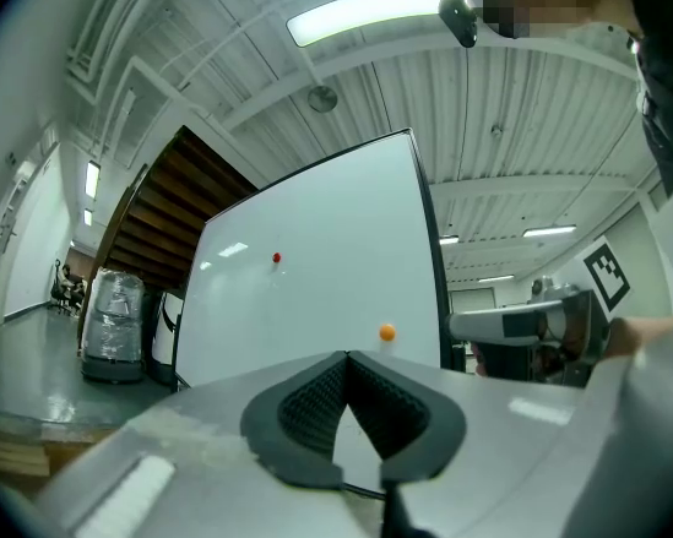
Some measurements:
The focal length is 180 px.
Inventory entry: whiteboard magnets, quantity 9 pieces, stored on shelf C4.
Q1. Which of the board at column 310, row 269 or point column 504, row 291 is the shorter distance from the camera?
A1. the board at column 310, row 269

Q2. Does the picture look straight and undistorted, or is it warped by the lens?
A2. Warped, like a wide fisheye view.

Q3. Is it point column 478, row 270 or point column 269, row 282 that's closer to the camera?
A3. point column 269, row 282

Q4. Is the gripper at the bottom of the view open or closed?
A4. The gripper looks closed, with its fingertips meeting.

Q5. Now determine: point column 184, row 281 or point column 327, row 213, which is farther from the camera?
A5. point column 184, row 281

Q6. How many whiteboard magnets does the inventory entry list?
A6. 9 pieces

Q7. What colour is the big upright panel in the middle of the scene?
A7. The big upright panel is white.

